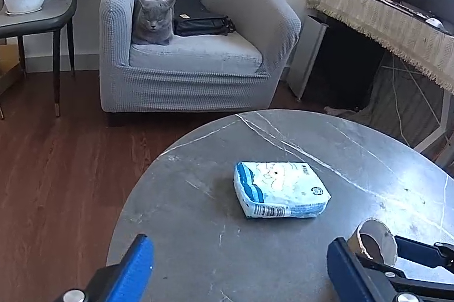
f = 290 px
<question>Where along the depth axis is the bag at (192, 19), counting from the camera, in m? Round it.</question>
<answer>roughly 1.03 meters</answer>
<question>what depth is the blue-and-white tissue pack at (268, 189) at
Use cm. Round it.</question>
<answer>roughly 24 centimeters</answer>
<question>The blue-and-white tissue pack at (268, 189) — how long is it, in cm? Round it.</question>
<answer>roughly 8 centimeters</answer>
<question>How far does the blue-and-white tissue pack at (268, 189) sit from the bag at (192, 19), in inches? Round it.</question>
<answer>roughly 40 inches</answer>
